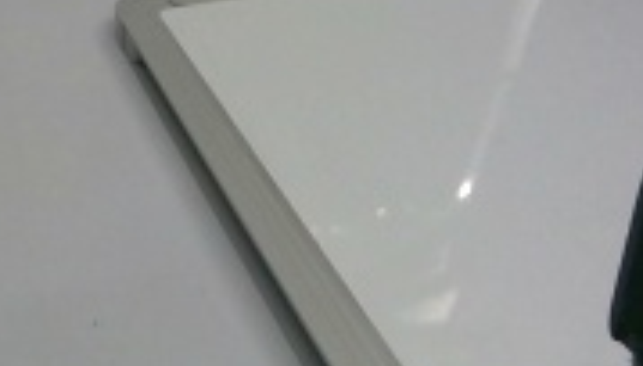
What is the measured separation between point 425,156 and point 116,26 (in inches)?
5.77

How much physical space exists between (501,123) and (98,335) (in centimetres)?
15.9

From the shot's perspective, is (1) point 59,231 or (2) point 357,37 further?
(2) point 357,37

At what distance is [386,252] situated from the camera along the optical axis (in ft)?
0.76

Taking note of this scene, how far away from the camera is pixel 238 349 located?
206 millimetres

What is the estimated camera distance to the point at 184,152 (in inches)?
10.47

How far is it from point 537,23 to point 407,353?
7.48 inches

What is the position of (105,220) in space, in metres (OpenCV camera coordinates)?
(-0.067, 0.012, 0.237)

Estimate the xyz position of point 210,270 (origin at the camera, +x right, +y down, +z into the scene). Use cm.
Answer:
(-3.3, 2.6, 22.6)

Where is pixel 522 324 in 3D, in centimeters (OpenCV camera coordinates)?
(5.0, 3.7, 21.8)

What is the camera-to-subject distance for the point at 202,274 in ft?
0.74

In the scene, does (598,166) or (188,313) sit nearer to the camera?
(188,313)

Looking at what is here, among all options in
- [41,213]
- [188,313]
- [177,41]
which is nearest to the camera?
[188,313]

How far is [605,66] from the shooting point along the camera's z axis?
1.065 ft

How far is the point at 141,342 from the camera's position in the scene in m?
0.20

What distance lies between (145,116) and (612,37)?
193 mm

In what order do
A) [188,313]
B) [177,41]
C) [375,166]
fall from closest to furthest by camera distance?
[188,313] → [375,166] → [177,41]

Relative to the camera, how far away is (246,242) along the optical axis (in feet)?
0.78

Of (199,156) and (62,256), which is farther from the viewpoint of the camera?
(199,156)

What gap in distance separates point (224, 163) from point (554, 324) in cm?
10.3

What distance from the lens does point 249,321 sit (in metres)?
0.21

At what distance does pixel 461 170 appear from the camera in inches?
10.42

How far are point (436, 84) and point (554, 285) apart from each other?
97 mm
